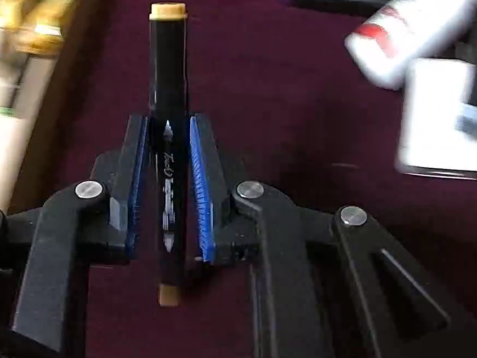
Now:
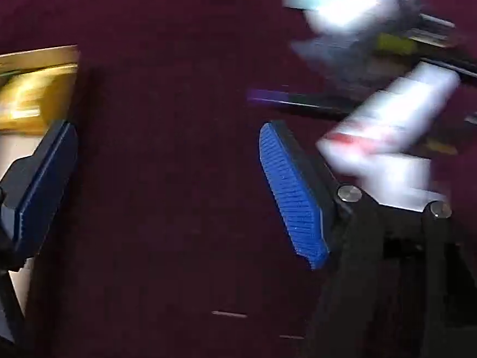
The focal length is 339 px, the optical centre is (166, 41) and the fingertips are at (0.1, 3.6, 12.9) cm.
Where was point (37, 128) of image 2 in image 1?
[57, 45]
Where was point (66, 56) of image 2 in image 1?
out of view
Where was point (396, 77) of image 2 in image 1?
out of view
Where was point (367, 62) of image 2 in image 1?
out of view
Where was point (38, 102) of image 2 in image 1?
[58, 19]
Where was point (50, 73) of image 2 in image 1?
out of view
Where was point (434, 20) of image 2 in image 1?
out of view
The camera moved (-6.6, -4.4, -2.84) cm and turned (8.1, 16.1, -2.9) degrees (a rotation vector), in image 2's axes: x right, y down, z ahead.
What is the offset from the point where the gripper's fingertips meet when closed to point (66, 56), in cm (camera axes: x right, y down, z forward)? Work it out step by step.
Match in image 1: out of view, so can't triangulate
Estimated depth ~ 32.3 cm
Right of the camera ~ -9.9 cm
Down from the camera ~ 1.5 cm
From the fingertips = (right, down, depth) - fingertips = (-9.9, 1.5, 32.3) - (0.1, 3.6, 12.9) = (-10.0, -2.1, 19.4) cm
Is that point where the fingertips would close? no
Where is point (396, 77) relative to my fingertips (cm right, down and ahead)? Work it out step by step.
Match in image 1: out of view, so can't triangulate
Estimated depth ~ 21.5 cm
Right of the camera ~ 17.6 cm
Down from the camera ~ 2.8 cm
From the fingertips = (right, down, depth) - fingertips = (17.6, 2.8, 21.5) - (0.1, 3.6, 12.9) = (17.5, -0.8, 8.6) cm
Is that point where the fingertips would close? no
